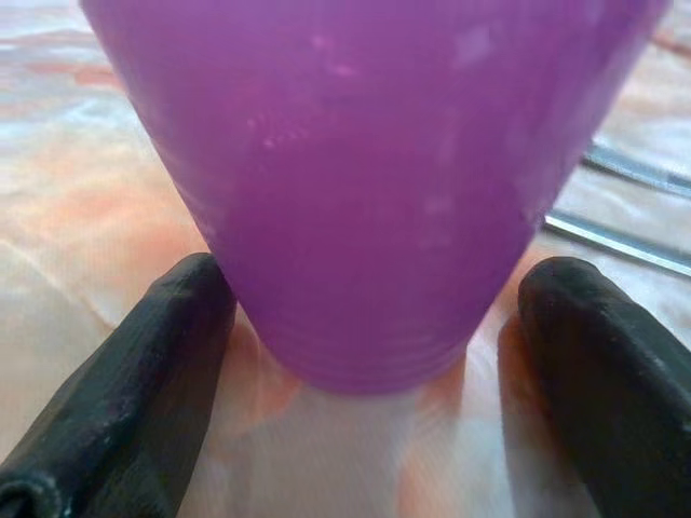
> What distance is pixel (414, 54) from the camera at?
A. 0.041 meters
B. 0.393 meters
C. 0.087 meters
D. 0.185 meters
C.
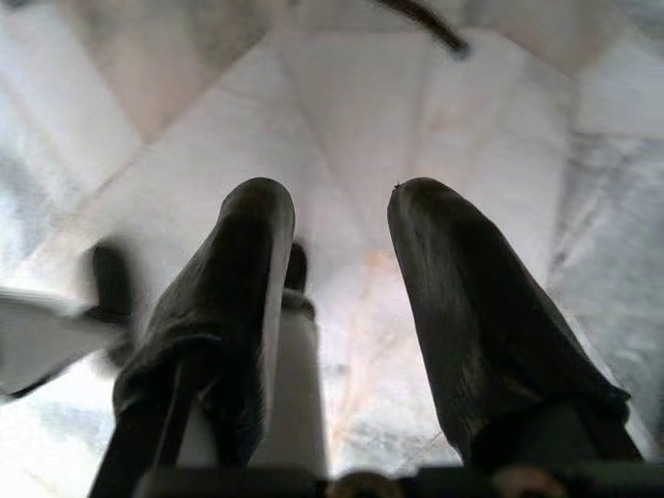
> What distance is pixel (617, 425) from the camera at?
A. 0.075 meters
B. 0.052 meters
A.
